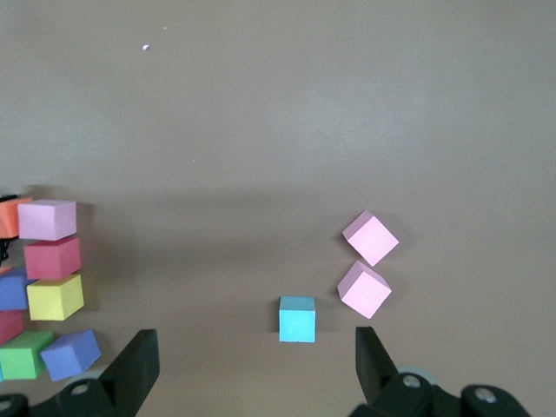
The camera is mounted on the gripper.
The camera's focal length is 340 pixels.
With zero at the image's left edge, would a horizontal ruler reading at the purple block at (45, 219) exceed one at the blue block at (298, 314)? no
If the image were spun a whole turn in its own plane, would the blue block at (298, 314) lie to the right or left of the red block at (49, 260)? right
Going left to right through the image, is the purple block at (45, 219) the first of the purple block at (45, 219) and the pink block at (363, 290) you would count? yes
